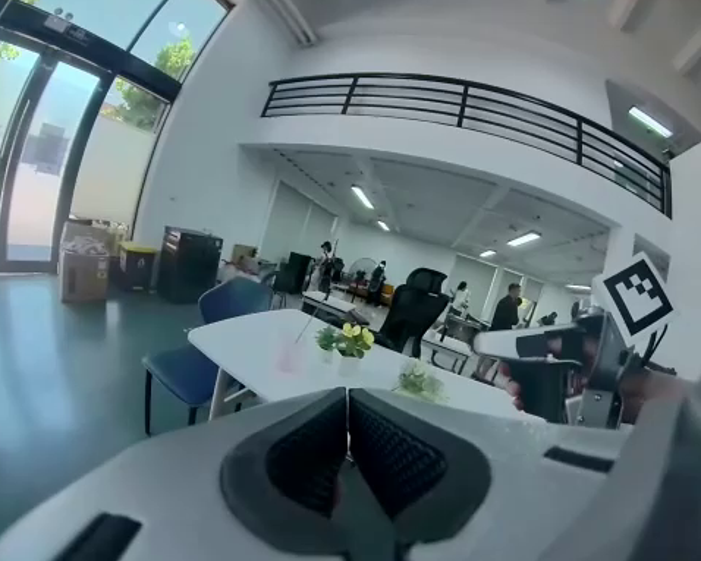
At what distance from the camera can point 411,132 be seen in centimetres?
215.0

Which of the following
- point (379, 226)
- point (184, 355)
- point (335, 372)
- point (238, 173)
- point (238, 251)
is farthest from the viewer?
point (379, 226)

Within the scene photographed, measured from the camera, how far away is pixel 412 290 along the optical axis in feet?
4.600

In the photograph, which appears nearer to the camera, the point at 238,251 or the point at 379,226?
the point at 238,251

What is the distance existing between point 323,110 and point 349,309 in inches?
110.44

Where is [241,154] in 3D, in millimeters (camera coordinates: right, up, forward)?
(-1738, 2042, 3045)

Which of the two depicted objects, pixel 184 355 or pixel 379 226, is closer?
pixel 184 355

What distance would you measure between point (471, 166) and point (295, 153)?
2.930 metres

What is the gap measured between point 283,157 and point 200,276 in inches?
113.74

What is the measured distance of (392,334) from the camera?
150.9 centimetres

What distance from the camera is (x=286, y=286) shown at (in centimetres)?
425.1

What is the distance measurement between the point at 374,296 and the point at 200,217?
12.916 ft

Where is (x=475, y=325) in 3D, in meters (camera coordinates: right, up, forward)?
(2.778, -0.998, 4.498)

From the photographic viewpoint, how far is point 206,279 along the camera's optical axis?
2.416 meters

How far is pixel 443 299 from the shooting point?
59.21 inches

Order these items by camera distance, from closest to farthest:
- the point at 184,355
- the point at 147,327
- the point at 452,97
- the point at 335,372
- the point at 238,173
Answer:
the point at 335,372 < the point at 184,355 < the point at 147,327 < the point at 452,97 < the point at 238,173

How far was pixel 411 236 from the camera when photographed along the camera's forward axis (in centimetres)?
508.4

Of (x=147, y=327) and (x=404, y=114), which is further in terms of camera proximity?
(x=404, y=114)

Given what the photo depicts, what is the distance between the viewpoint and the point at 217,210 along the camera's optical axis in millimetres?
3024

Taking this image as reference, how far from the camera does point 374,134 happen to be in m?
2.283

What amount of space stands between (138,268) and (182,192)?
46.88 inches

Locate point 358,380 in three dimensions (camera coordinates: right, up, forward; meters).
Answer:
(0.026, -0.299, 0.628)

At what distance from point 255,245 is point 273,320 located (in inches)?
141.88
